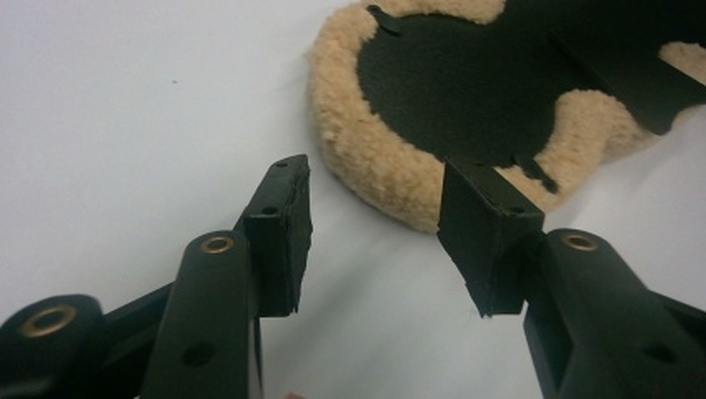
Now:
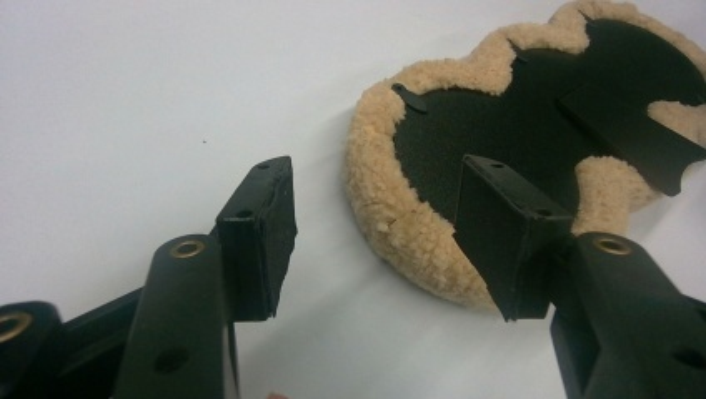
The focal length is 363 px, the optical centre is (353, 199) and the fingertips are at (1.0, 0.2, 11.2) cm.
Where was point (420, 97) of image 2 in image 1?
[396, 19]
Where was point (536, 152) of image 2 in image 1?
[518, 82]
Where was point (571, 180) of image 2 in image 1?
[548, 112]
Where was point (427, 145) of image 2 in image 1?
[397, 67]
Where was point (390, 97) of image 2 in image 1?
[361, 15]
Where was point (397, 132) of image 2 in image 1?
[362, 49]
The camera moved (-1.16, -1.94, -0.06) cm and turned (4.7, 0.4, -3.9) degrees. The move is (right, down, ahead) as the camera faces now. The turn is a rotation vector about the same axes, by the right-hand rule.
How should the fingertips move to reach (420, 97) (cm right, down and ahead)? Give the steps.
Match in image 1: (396, 19)
Lens distortion: small
With the camera's turn undone = (396, 19) rotated by (-4.7, -0.4, 3.9) degrees = (403, 58)
Disparity in y = 58 - 97 = -39 px
Pixels from centre = 58 - 199 = -141 px
Depth = (focal length * move down - pixels from centre * move ahead) / disparity = (363 * (-1.94) - (-141) * (-0.06)) / (-39) = (-704.22 - 8.46) / (-39) = -712.68 / (-39) = 18.3 cm
Right of the camera = (x - centre x) * depth / focal length = (420 - 353) * 18.3 / 363 = 3.4 cm
Down from the camera = (y - centre y) * depth / focal length = (97 - 199) * 18.3 / 363 = -5.1 cm
Offset = (right, down, depth) - fingertips = (3.4, -5.1, 18.3) - (1.0, 0.2, 11.2) = (2.4, -5.3, 7.1) cm
If I closed now, would that point be between the fingertips? no
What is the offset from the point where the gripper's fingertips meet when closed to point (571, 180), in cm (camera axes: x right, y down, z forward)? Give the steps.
Match in image 1: (548, 112)
Lens distortion: small
With the camera's turn undone = (548, 112) rotated by (-4.7, -0.4, 3.9) degrees = (546, 156)
Disparity in x = 546 - 571 = -25 px
Pixels from centre = 546 - 353 = 193 px
Depth = (focal length * move right - pixels from centre * move ahead) / disparity = (363 * (-1.16) - 193 * (-0.06)) / (-25) = (-421.08 - (-11.58)) / (-25) = -409.5 / (-25) = 16.4 cm
Right of the camera: about 10.0 cm
Down from the camera: about -0.9 cm
Offset = (right, down, depth) - fingertips = (10.0, -0.9, 16.4) - (1.0, 0.2, 11.2) = (9.0, -1.1, 5.2) cm
If I closed now, would that point be between the fingertips? no
